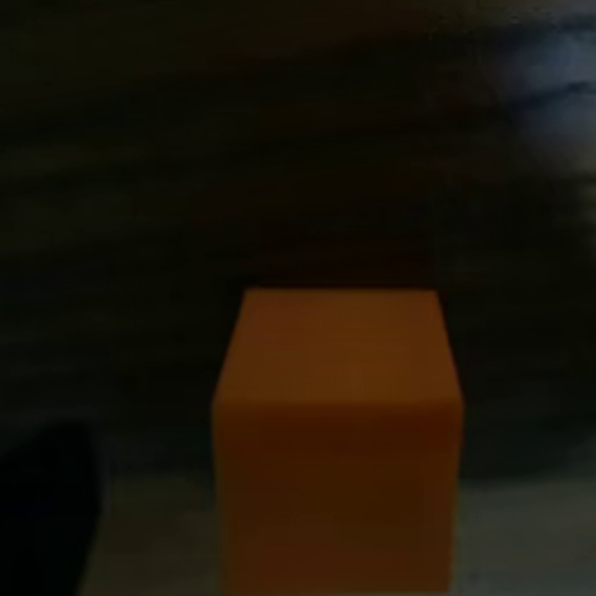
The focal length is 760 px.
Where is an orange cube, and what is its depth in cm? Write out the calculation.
Pixel: (341, 397)
Edge pixels: (214, 442), (461, 442)
Size in pixels = 461 - 214 = 247 px
Real size ≈ 2.5 cm
Depth = focal length × real size / size in pixels = 760 × 2.5 / 247 = 7.7 cm
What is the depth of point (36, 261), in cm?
9.8
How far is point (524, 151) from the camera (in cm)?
9.7
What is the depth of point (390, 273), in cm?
10.1
